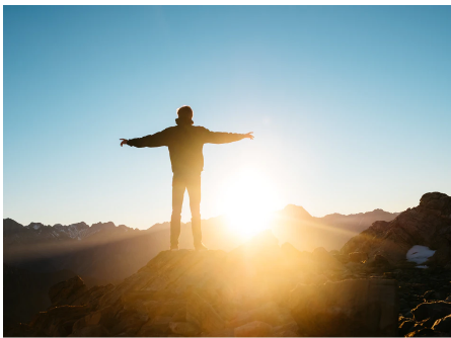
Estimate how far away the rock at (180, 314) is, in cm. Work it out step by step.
Edges: (172, 315), (186, 315)
Real size ≈ 29.4 cm
Apparent size = 186 − 172 = 14 px
Focal length ≈ 340 px
Depth = focal length × real size ÷ apparent size = 340 × 29.4 ÷ 14 = 714.0 cm
